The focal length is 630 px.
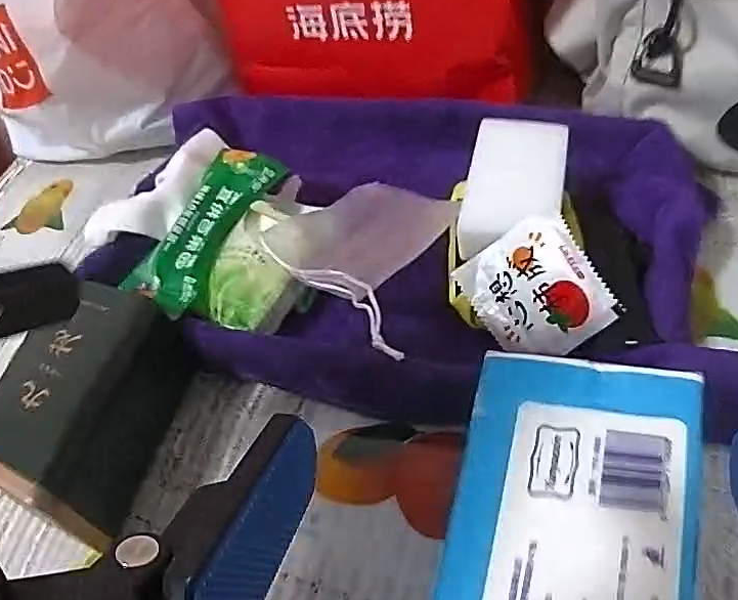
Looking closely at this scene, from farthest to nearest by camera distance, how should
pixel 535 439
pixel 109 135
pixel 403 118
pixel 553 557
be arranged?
pixel 109 135, pixel 403 118, pixel 535 439, pixel 553 557

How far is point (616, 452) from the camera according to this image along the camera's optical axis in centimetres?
20.8

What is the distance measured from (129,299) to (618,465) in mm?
240

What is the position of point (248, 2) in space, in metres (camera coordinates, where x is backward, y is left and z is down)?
(-0.422, 0.098, -0.212)

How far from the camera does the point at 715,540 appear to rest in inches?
8.99

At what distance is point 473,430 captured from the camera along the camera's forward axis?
22.8 centimetres

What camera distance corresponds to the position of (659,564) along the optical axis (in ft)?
0.588

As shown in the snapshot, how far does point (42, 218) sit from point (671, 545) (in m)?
0.506

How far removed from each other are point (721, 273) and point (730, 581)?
181 mm

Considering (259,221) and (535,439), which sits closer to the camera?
(535,439)

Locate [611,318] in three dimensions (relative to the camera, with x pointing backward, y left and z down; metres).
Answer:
(-0.265, -0.107, 0.009)

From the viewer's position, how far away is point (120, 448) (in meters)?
0.289

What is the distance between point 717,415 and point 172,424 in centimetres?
27.5

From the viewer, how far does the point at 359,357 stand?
289 millimetres

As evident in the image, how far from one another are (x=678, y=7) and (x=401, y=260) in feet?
0.742

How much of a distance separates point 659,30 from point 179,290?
0.319 meters

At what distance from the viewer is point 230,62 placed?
498mm

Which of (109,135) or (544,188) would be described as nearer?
(544,188)

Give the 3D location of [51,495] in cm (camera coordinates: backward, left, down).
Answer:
(-24.8, 14.6, 8.6)

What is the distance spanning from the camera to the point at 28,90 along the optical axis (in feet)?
1.437

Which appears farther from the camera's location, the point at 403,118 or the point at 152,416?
the point at 403,118

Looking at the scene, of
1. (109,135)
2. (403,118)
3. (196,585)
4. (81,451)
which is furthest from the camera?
(109,135)

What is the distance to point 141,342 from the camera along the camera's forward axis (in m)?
0.298
